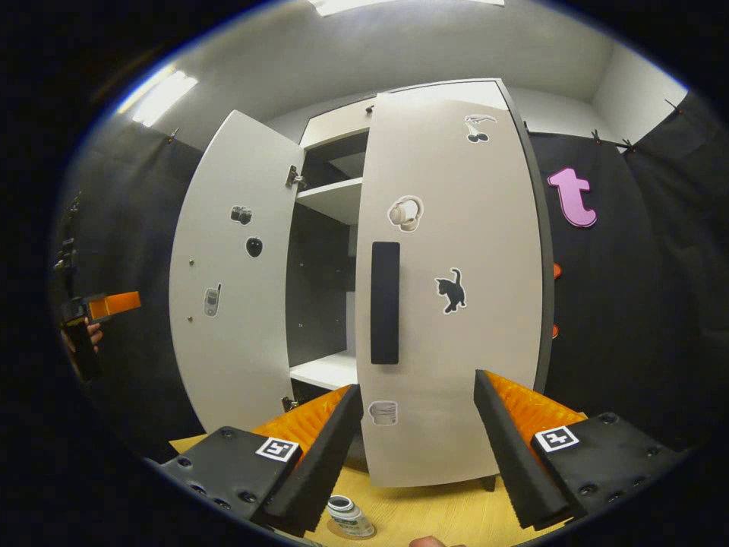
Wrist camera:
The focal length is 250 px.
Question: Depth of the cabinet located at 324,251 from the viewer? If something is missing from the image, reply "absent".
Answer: 0.703 metres

